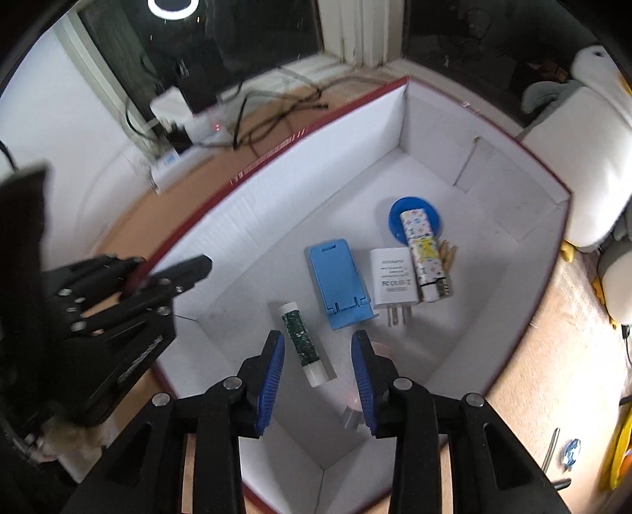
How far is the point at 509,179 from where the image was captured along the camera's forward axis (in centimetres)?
16.4

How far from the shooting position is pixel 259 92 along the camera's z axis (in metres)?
0.322

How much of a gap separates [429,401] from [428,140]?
9.94 inches

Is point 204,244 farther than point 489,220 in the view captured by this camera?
No

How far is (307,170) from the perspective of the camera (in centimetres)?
18.4

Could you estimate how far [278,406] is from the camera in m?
0.186

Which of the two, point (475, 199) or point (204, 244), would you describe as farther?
point (475, 199)

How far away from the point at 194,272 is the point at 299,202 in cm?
10.9

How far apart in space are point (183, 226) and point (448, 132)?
0.245 meters

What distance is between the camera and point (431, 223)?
0.205 m

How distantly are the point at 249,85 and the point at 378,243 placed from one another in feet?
1.180

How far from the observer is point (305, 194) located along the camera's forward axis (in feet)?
0.681

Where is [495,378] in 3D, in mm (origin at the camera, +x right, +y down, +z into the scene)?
(86, 51, 87)

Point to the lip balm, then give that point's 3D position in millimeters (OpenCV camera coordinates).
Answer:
(302, 342), at (-12, 55, 192)

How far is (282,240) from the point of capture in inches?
9.20

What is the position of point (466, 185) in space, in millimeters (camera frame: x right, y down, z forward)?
(163, -96, 218)

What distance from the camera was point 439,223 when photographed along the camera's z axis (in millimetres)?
206
